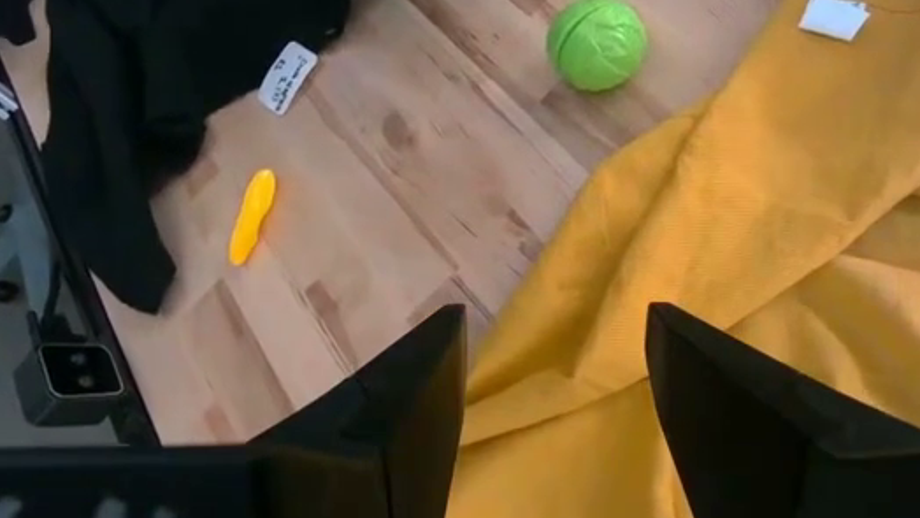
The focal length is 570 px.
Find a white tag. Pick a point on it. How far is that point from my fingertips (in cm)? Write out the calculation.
Where the fingertips would meet: pixel (566, 326), depth ≈ 10.9 cm
White tag: pixel (297, 60), depth ≈ 40.7 cm
Forward = object depth − fingertip depth = 40.7 − 10.9 = 29.8 cm
Right of the fingertips ≈ -16.3 cm
Down from the fingertips ≈ -13.9 cm
Distance = √(forward² + right² + down²) = √(29.8² + (-16.3)² + (-13.9)²) = 36.7 cm
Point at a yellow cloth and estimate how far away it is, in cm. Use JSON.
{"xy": [805, 213], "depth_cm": 25.1}
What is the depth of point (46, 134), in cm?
46.3
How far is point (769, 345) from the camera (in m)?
0.254
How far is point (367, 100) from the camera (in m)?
0.381
